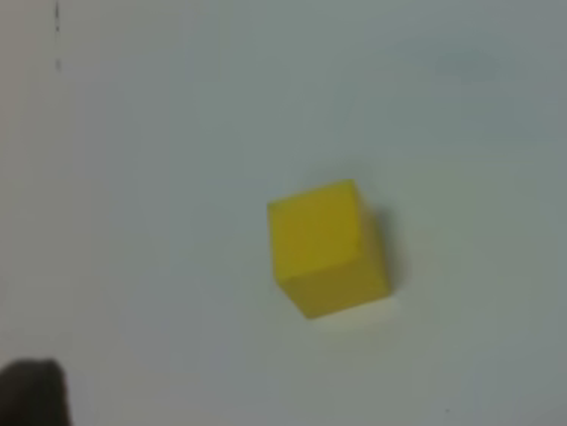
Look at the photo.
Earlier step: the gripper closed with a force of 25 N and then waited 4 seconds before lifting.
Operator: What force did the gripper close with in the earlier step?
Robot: The gripper closed with a force of 25 N.
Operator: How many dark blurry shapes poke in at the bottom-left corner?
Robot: Just one
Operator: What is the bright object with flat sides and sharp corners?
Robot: A yellow cube
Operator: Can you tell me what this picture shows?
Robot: A single yellow cube rests on a pale, mostly bare surface, with a dark blurry shape in the bottom-left corner.
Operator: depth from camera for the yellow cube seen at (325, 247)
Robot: ~39.0cm.
